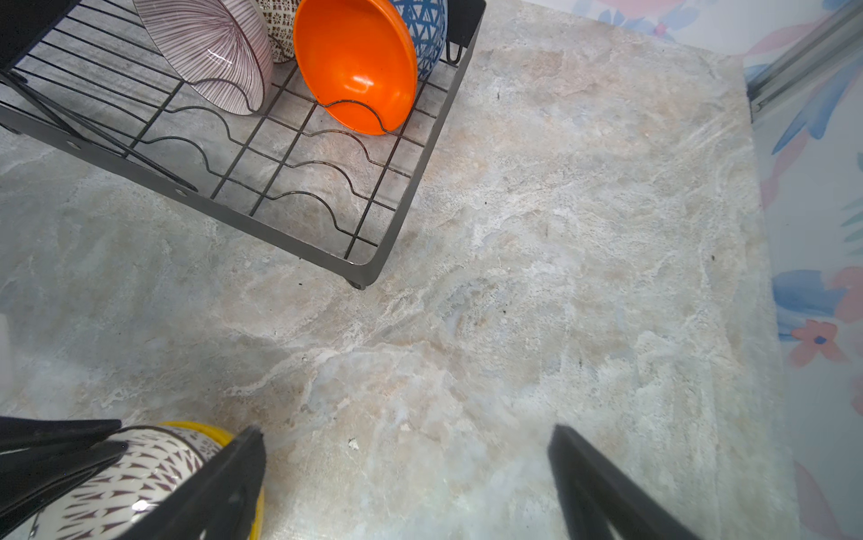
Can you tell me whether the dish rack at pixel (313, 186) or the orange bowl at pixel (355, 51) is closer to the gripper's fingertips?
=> the dish rack
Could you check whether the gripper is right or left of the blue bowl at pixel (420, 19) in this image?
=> left
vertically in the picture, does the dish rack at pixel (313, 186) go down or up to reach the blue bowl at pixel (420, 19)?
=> up
